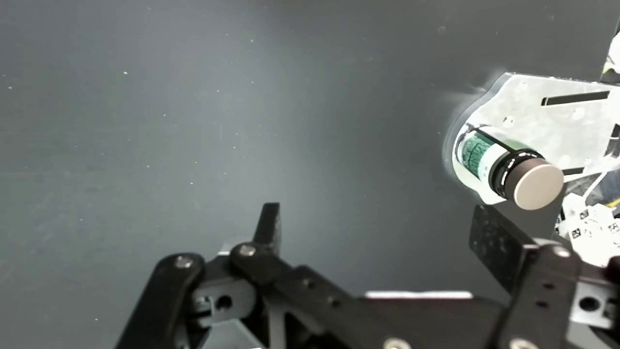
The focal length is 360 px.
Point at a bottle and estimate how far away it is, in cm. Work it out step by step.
Pixel: (500, 160)
Edges: (460, 135), (555, 198)
Size in pixels = √((555 - 460)² + (198 - 135)²) = 114 px
Actual size ≈ 13.2 cm
Depth = focal length · actual size / size in pixels = 360 · 13.2 / 114 = 41.7 cm
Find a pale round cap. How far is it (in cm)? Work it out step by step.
Pixel: (534, 180)
Edges: (519, 206), (548, 163)
Size in pixels = √((548 - 519)² + (206 - 163)²) = 52 px
Actual size ≈ 5.3 cm
Depth = focal length · actual size / size in pixels = 360 · 5.3 / 52 = 36.7 cm
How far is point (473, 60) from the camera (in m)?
0.448
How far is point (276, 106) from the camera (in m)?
0.436
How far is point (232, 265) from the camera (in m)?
0.109
